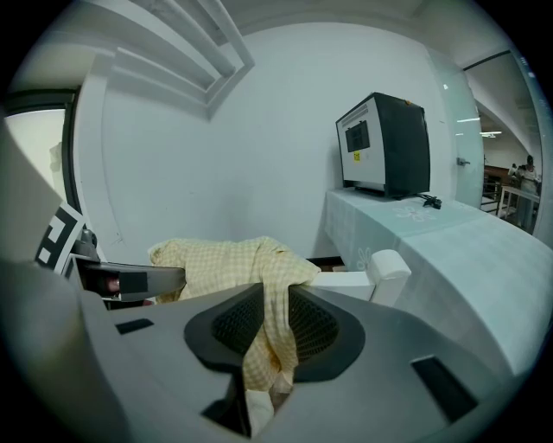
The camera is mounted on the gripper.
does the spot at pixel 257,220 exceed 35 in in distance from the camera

yep

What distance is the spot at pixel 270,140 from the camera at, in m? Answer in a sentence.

Seen from the camera, the spot at pixel 270,140 lies at a depth of 0.96 m.

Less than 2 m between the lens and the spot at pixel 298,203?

yep

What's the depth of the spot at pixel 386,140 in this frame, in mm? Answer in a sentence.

The distance between the lens and the spot at pixel 386,140 is 392 mm.

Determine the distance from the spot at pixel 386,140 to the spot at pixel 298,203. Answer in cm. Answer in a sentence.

The segment joining the spot at pixel 386,140 and the spot at pixel 298,203 has a length of 78 cm.

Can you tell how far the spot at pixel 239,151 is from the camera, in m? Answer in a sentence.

The spot at pixel 239,151 lies at roughly 1.03 m from the camera.

